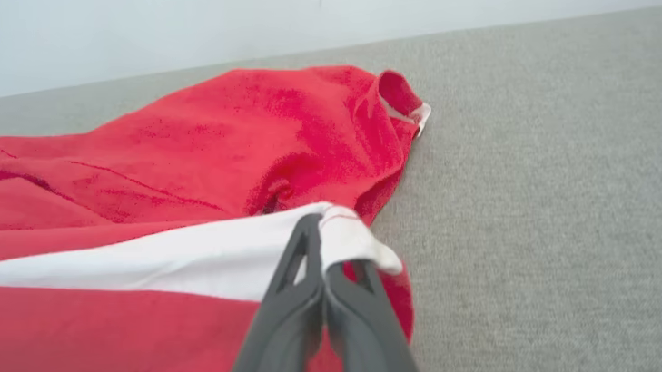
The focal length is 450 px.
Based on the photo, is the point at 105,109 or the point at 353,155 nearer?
the point at 353,155

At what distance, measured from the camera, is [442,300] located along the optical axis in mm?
193

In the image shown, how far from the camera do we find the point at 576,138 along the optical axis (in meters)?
0.25

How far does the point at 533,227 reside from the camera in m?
0.21

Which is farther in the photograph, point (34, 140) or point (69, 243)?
point (34, 140)

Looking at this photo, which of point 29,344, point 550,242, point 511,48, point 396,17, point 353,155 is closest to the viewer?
point 29,344

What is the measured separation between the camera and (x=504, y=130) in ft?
0.88

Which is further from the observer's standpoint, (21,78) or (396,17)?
(21,78)

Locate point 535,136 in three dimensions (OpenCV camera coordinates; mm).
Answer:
(119, -29, 258)

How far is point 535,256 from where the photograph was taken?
7.86 inches

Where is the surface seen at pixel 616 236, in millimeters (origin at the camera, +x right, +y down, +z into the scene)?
(132, 23, 199)

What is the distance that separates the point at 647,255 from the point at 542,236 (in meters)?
0.04

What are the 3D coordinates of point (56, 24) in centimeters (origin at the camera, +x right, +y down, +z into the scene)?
(-38.2, -22.4, 63.5)

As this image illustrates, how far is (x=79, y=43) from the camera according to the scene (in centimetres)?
64.8

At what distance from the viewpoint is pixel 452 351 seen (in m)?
0.18

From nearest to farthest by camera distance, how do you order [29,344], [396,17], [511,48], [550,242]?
[29,344]
[550,242]
[511,48]
[396,17]

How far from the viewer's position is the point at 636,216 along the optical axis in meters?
0.20

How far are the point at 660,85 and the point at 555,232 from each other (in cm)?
15.2

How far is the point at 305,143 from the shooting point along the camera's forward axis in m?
0.26

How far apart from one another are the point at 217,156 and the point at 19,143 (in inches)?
5.78

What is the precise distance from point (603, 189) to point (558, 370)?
102mm

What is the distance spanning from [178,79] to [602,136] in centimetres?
35.7
